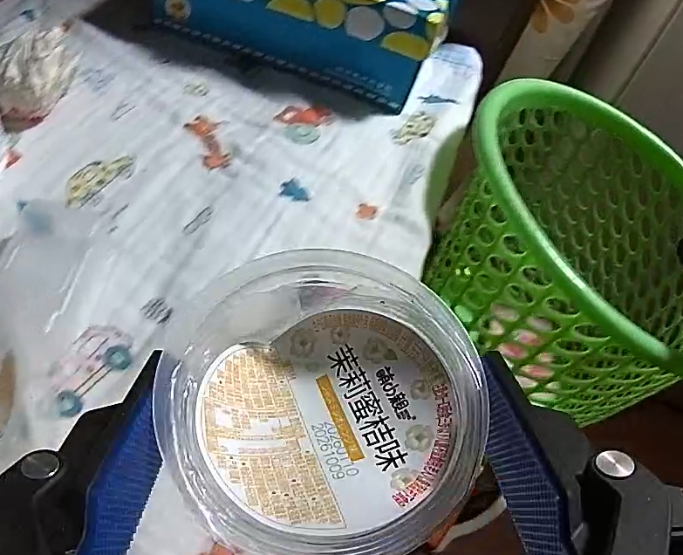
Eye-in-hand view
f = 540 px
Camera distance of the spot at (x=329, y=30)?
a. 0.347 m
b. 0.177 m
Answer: a. 0.347 m
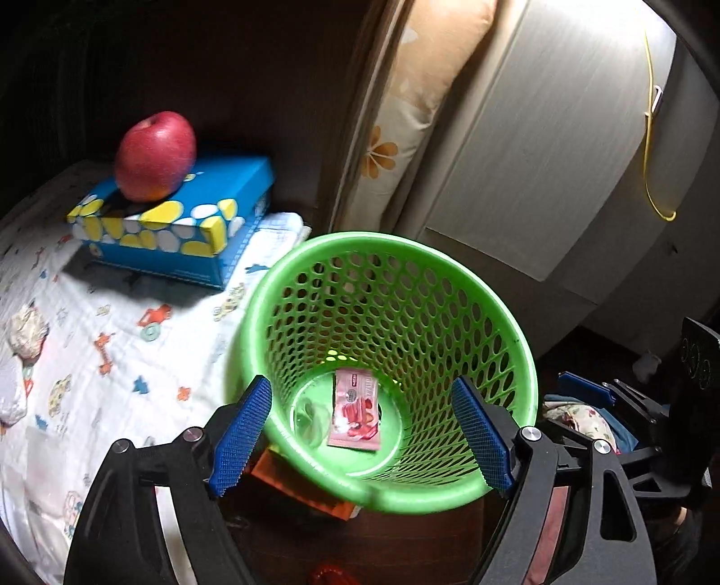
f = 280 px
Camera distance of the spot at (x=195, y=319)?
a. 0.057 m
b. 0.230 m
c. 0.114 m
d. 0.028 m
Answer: b. 0.230 m
